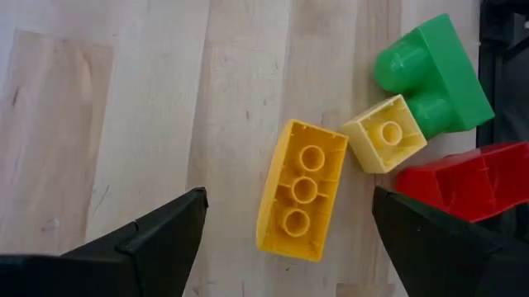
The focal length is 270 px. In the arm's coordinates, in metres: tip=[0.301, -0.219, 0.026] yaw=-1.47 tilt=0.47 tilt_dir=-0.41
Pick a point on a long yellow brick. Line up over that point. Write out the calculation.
Long yellow brick: at (302, 190)
Where the gripper would land: (284, 195)
Error right in the image ≈ 0.008 m
Error up in the image ≈ 0.002 m
Image right, in the arm's axes = (cos(yaw), sin(yaw)) = (cos(-1.47), sin(-1.47)) = (0.101, -0.995)
Image up, in the arm's axes = (-sin(yaw), cos(yaw)) = (0.995, 0.101)
Move = error right · image right + error up · image up = 0.008 · (0.101, -0.995) + 0.002 · (0.995, 0.101) = (0.003, -0.008) m
Goal = tip + move = (0.301, -0.219) + (0.003, -0.008) = (0.304, -0.227) m
Length of the move = √(0.003² + (-0.008)²) = 0.009 m
Already lined up (within 0.02 m)? 0.009 < 0.02, so yes
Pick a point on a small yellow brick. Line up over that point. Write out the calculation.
Small yellow brick: at (386, 133)
Where the gripper would land: (284, 195)
Error right in the image ≈ 0.055 m
Error up in the image ≈ 0.030 m
Image right, in the arm's axes = (cos(yaw), sin(yaw)) = (cos(-1.47), sin(-1.47)) = (0.101, -0.995)
Image up, in the arm's axes = (-sin(yaw), cos(yaw)) = (0.995, 0.101)
Move = error right · image right + error up · image up = 0.055 · (0.101, -0.995) + 0.030 · (0.995, 0.101) = (0.035, -0.052) m
Goal = tip + move = (0.301, -0.219) + (0.035, -0.052) = (0.336, -0.271) m
Length of the move = √(0.035² + (-0.052)²) = 0.063 m
Already lined up (within 0.02 m)? 0.063 ≥ 0.02, so no
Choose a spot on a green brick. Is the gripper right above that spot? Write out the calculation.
Green brick: at (436, 70)
Where the gripper would land: (284, 195)
Error right in the image ≈ 0.080 m
Error up in the image ≈ 0.062 m
Image right, in the arm's axes = (cos(yaw), sin(yaw)) = (cos(-1.47), sin(-1.47)) = (0.101, -0.995)
Image up, in the arm's axes = (-sin(yaw), cos(yaw)) = (0.995, 0.101)
Move = error right · image right + error up · image up = 0.080 · (0.101, -0.995) + 0.062 · (0.995, 0.101) = (0.070, -0.073) m
Goal = tip + move = (0.301, -0.219) + (0.070, -0.073) = (0.371, -0.292) m
Length of the move = √(0.070² + (-0.073)²) = 0.101 m
Lined up (within 0.02 m)? 0.101 ≥ 0.02, so no
